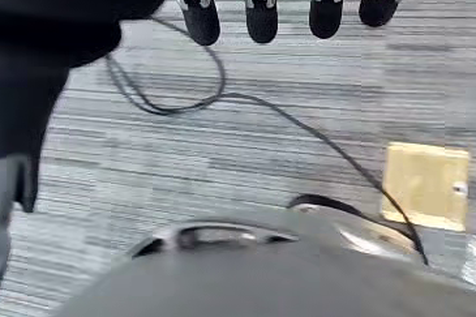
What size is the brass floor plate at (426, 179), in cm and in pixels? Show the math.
Actual size ≈ 10.9 cm
Opposite edges: (421, 225), (431, 146)
Size in pixels = √((431 - 421)² + (225 - 146)²) = 80 px
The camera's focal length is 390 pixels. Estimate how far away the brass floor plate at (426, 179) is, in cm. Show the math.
Distance from the camera = focal length × actual size / size in pixels = 390 × 10.9 / 80 = 53.1 cm
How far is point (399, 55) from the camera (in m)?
0.598
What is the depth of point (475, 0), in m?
0.584
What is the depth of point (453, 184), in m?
0.535
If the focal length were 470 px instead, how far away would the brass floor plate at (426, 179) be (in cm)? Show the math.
Distance from the camera = focal length × actual size / size in pixels = 470 × 10.9 / 80 = 64.0 cm
